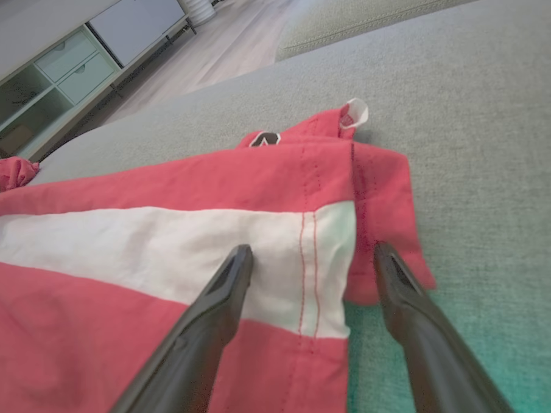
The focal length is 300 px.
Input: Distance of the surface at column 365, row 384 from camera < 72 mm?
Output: no
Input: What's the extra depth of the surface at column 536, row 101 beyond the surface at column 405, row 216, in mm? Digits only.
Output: 25
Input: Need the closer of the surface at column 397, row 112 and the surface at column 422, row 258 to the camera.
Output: surface at column 422, row 258
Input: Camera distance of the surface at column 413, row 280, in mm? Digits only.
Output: 83
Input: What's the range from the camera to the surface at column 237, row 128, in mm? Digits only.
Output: 244
